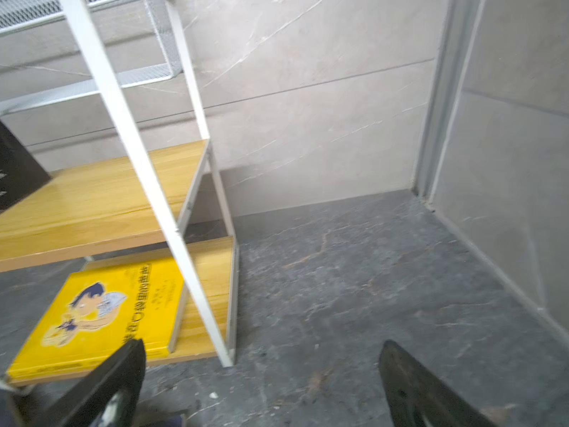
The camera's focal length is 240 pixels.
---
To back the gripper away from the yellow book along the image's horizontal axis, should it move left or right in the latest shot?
right
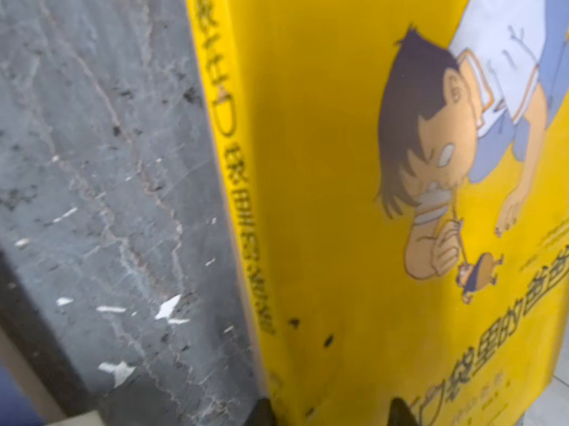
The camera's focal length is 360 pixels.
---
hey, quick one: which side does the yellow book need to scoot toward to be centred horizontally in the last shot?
left
